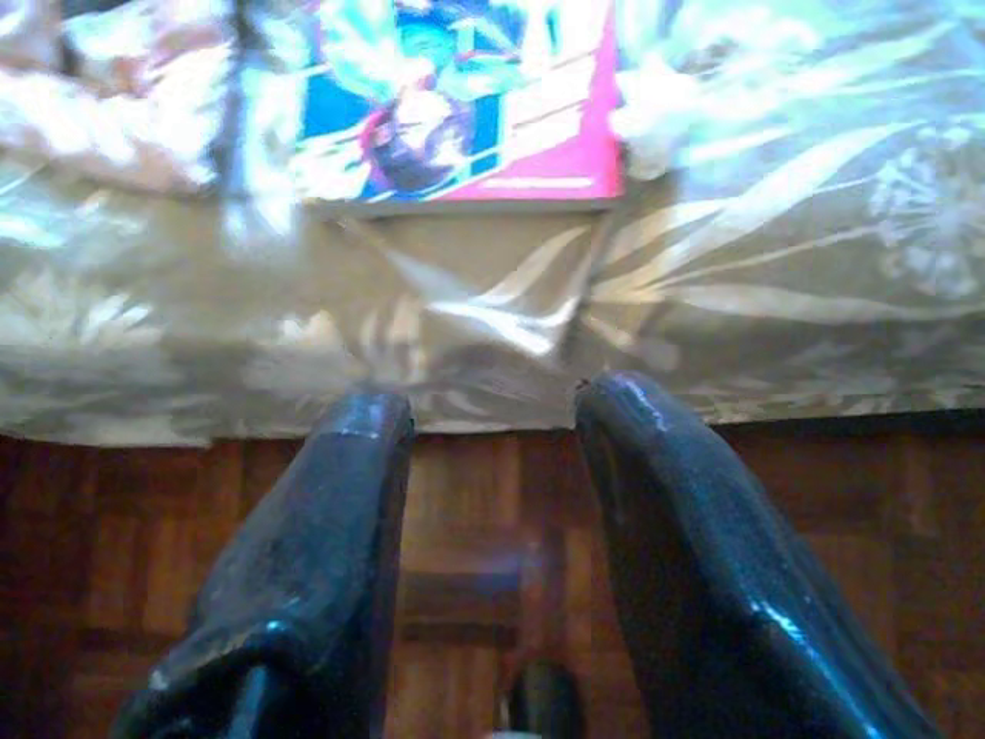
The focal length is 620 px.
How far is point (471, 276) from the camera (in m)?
0.34
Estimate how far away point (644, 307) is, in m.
0.34
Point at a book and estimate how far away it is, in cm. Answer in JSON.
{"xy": [453, 107], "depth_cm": 31.3}
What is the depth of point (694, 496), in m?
0.07
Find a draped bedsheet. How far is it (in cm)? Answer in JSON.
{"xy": [794, 276], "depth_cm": 32.7}
